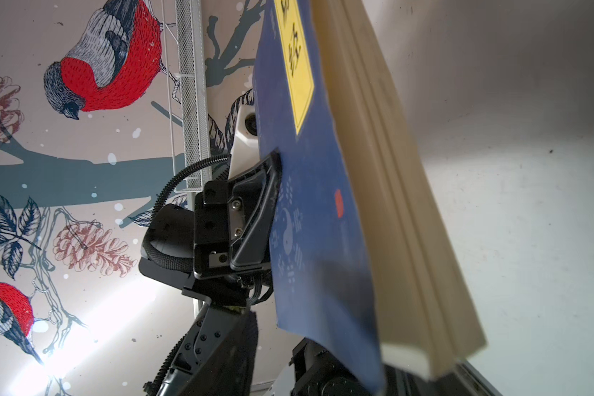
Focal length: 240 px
Question: In a depth image where larger numbers mean farther from the camera, which would have the smaller value, the yellow label at pixel 296,58 or the book at pixel 398,326?
Answer: the book

Question: Would `dist(the yellow label at pixel 296,58) > dist(the book at pixel 398,326)` evaluate to true, with dist measured from the camera?
Answer: yes

Question: In a Ken Burns effect going from the book at pixel 398,326 to the yellow label at pixel 296,58, does the view drift left or right?
Answer: left

Question: Which side of the image centre has room free of the book at pixel 398,326, left or right?
Answer: left

Question: If a horizontal line swept up the image from its bottom edge, which would it touch first, the yellow label at pixel 296,58 or the book at pixel 398,326?
Answer: the book

